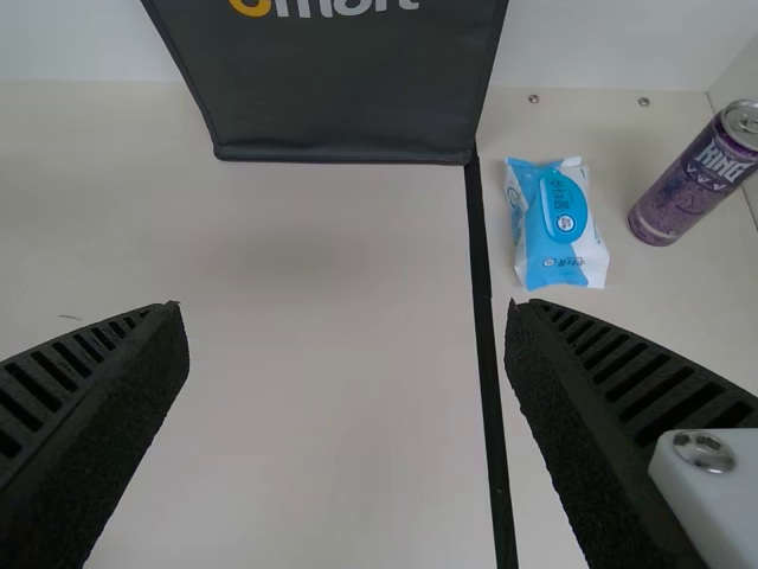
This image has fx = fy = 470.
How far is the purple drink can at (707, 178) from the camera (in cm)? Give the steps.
Physical size: about 5.6 cm
Opposite edges: (681, 154), (728, 197)
Apparent size = sqrt((728 - 681)^2 + (197 - 154)^2) = 64 px
Depth = focal length * physical size / apparent size = 470 * 5.6 / 64 = 41.1 cm
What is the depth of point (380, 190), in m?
0.520
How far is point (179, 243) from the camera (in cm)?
48.9
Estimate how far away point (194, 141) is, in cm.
54.5
